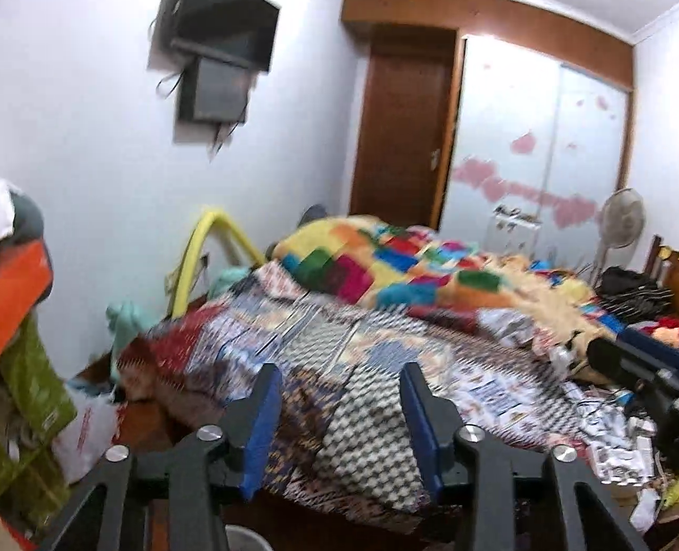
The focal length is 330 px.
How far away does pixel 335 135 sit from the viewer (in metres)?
2.736

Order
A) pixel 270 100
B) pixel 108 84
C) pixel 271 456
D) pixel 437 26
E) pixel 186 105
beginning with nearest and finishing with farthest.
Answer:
pixel 271 456 → pixel 108 84 → pixel 186 105 → pixel 270 100 → pixel 437 26

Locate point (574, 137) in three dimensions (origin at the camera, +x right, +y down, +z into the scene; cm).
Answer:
(181.4, -110.1, 184.9)

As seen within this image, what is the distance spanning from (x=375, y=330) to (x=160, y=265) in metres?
1.021

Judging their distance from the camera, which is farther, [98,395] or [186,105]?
[186,105]

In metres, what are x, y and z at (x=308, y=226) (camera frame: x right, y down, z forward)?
(-0.118, -0.184, 1.211)

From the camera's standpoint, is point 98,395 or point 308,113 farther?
point 308,113

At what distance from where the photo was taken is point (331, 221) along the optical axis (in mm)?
1241

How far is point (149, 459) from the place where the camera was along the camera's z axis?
67mm

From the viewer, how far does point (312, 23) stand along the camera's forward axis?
1790 mm

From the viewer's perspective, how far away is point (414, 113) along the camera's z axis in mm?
2783

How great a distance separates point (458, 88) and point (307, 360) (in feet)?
7.698

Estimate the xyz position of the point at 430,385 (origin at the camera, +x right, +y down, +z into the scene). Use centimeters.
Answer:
(17.9, 21.5, 59.0)

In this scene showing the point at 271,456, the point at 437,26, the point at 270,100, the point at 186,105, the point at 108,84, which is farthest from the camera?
the point at 437,26

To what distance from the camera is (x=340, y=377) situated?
0.596m

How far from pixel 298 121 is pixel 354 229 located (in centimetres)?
129.3

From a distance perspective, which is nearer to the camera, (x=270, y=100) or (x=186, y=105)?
(x=186, y=105)

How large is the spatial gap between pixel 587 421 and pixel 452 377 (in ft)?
1.376

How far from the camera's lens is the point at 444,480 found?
68 millimetres

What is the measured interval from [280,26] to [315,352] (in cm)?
189.4

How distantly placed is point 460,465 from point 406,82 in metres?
3.320

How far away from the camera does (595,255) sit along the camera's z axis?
2041mm

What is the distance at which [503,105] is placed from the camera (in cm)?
198.2
